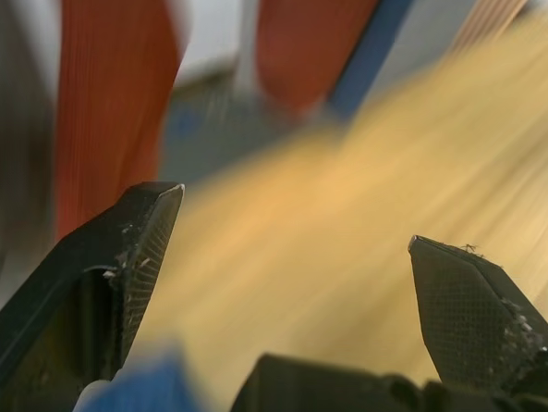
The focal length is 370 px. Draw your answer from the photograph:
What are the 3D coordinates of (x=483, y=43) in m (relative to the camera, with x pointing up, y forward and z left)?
(0.174, 0.383, -0.224)

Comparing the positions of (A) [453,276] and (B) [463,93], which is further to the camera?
(B) [463,93]

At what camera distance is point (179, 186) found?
0.093 meters

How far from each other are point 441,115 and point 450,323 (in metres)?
0.293

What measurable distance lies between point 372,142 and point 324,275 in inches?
5.19

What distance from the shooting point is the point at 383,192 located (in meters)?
0.282

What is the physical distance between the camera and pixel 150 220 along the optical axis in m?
0.073

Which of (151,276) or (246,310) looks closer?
(151,276)

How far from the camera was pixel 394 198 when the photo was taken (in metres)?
0.278

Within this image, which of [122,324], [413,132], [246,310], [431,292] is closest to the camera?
[122,324]

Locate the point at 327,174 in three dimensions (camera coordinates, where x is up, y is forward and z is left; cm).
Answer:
(2.5, 29.0, -4.2)

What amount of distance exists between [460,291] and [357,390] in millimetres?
42

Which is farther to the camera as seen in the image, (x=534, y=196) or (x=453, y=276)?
(x=534, y=196)

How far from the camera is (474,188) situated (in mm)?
285

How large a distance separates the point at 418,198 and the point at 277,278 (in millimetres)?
127

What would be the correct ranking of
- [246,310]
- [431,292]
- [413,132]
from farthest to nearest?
[413,132] > [246,310] > [431,292]

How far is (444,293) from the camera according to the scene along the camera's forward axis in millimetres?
87

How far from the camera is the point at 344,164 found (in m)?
0.296

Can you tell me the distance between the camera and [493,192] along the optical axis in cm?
28.3

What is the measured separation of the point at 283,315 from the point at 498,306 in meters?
0.168

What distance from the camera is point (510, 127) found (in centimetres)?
32.2

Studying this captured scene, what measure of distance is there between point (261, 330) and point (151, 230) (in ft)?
0.536

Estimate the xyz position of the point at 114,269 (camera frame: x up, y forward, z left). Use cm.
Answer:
(-1.1, 6.1, 2.7)
